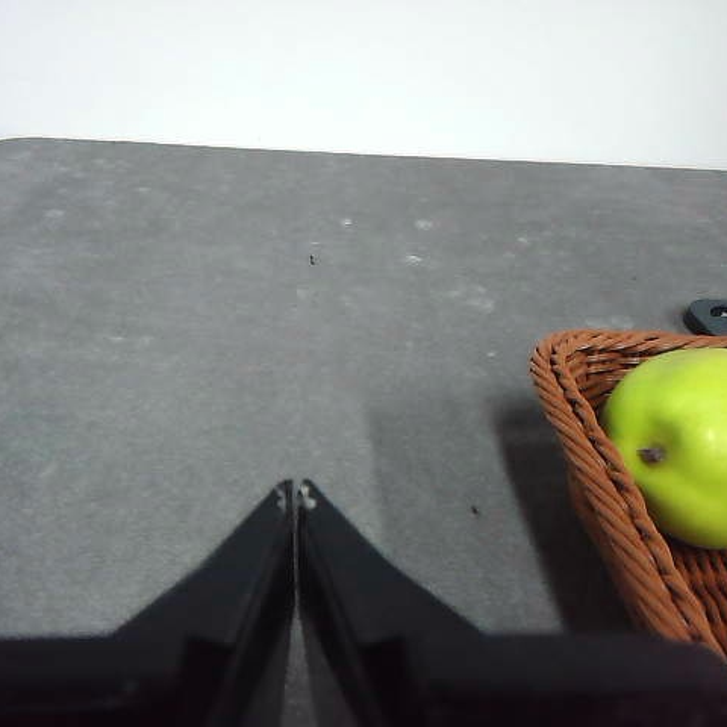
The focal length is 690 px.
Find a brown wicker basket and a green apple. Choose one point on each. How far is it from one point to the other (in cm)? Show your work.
Brown wicker basket: at (724, 605), depth ≈ 24.6 cm
Green apple: at (686, 417), depth ≈ 23.5 cm
Difference across the image ≈ 7.1 cm
Depth difference = 24.6 − 23.5 = 1.1 cm
Distance = √(difference across the image² + depth difference²) = √(7.1² + 1.1²) = 7.2 cm
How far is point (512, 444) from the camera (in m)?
0.34
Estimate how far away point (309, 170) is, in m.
0.69
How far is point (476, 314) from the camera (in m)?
0.45
